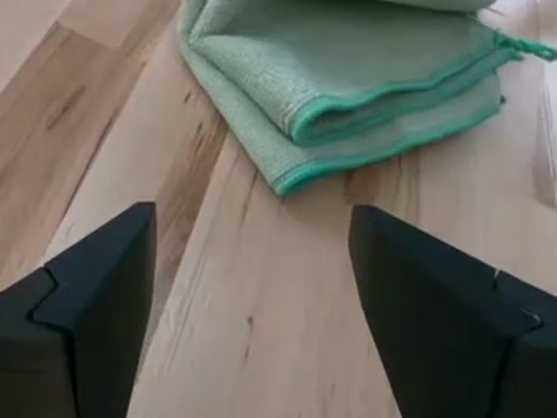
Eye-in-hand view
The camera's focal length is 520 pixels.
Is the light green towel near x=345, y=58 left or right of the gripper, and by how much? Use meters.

0.054 m right

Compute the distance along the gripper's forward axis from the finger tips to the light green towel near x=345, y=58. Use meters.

0.160 m

